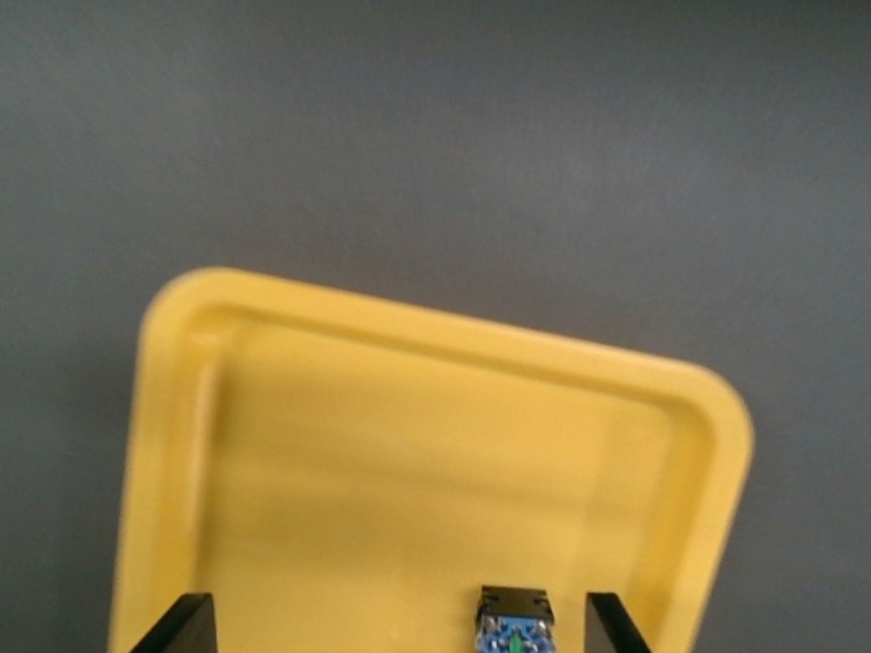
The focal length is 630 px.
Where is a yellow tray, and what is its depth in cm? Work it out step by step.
Location: (350, 460)
Opposite edges: (124, 509), (699, 621)
Span in the image = √((699 − 124)² + (621 − 509)²) = 586 px
Real span ≈ 26.7 cm
Distance from the camera = focal length × real span / span in the image = 630 × 26.7 / 586 = 28.7 cm
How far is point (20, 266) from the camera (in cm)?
30.3
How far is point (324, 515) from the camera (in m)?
0.31
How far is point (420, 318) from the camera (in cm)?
26.7
